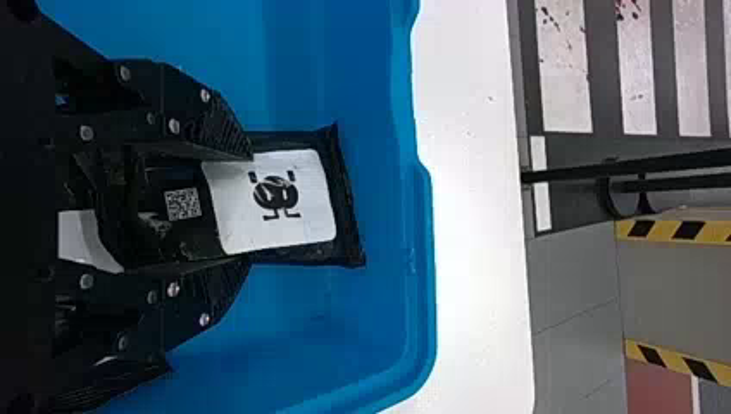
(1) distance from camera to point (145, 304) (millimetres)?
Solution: 119 millimetres.
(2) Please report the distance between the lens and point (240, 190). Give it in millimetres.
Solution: 185 millimetres.
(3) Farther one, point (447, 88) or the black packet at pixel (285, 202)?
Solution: Point (447, 88).
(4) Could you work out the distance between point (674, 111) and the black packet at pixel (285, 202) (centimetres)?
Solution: 298.1 centimetres.
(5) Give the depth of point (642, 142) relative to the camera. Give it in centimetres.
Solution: 210.5 centimetres.
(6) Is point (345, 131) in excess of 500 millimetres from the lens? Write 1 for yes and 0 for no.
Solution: 0
